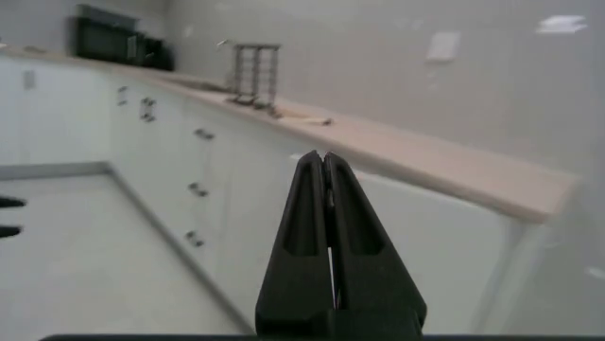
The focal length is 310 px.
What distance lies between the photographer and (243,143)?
1.00 m

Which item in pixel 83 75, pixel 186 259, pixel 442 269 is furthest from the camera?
pixel 83 75

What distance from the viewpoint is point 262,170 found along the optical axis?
92.8 centimetres

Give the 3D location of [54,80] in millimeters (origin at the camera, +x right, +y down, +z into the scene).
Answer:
(-1473, -546, 1772)

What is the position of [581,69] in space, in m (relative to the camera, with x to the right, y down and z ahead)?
(0.748, -0.280, 0.815)

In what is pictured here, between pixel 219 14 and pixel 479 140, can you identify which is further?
pixel 219 14

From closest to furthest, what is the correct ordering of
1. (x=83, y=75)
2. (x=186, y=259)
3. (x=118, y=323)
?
(x=118, y=323) < (x=186, y=259) < (x=83, y=75)

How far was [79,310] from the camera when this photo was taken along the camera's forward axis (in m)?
1.04

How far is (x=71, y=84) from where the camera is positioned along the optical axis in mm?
1829

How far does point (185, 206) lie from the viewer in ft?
4.53

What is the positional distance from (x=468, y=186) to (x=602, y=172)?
1.957ft

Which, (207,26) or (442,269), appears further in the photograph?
(207,26)

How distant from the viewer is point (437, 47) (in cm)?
107.6

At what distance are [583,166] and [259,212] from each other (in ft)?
3.04

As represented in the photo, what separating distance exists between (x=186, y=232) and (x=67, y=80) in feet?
4.21

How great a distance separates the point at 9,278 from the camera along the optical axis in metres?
1.14

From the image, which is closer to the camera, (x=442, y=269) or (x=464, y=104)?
(x=442, y=269)

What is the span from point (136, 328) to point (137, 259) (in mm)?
398

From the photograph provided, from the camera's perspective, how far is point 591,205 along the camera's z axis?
829 millimetres

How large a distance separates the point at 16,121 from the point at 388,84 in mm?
2048

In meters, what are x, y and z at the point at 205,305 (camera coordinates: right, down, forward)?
(-0.364, 0.491, 1.133)

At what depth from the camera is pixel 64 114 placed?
1.85 meters

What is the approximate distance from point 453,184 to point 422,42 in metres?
0.79
